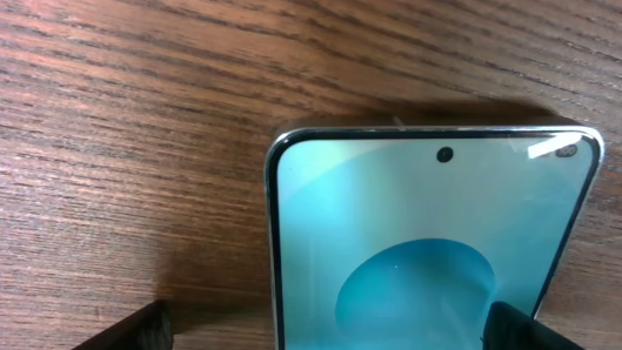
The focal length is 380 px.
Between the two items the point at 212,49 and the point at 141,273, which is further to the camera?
the point at 141,273

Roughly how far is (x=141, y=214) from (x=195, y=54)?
0.121ft

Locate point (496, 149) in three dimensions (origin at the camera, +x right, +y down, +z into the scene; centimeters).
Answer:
(3.9, -0.5, 7.8)

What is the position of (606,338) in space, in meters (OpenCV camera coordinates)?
(0.099, 0.055, 0.120)

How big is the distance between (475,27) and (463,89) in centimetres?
1.2

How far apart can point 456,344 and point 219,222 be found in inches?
2.93

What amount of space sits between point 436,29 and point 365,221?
0.136 feet

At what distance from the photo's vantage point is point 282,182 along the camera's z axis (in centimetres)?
7.8

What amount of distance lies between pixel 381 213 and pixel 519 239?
3.7 centimetres

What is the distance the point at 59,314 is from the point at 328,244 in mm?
68

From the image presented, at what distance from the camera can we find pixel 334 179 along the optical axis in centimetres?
7.9

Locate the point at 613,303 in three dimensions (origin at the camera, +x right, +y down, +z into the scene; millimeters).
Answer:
(94, 40, 111)

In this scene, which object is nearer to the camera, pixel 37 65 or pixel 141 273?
pixel 37 65

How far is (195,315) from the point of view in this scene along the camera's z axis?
0.098m

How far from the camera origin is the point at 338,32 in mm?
70

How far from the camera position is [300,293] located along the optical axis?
91mm

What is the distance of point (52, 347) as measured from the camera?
9.9 cm

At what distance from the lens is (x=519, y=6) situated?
0.071 m

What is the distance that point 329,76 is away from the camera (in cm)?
7.4

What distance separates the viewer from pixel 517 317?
7.8cm
